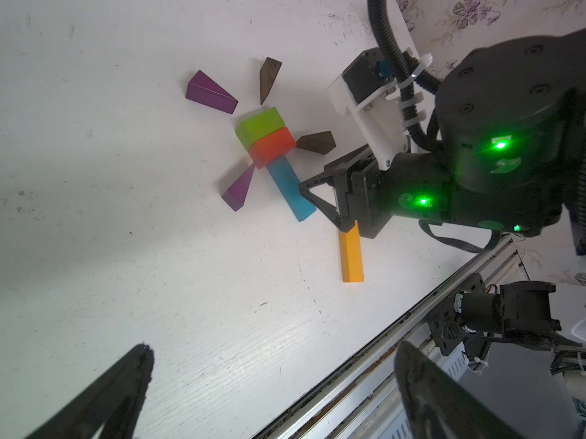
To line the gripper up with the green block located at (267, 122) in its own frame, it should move 0.9 cm left and 4.2 cm up.
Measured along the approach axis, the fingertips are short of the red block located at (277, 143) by 28.1 cm.
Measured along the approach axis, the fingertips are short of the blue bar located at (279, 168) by 27.9 cm.
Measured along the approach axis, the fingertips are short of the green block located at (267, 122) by 29.4 cm.
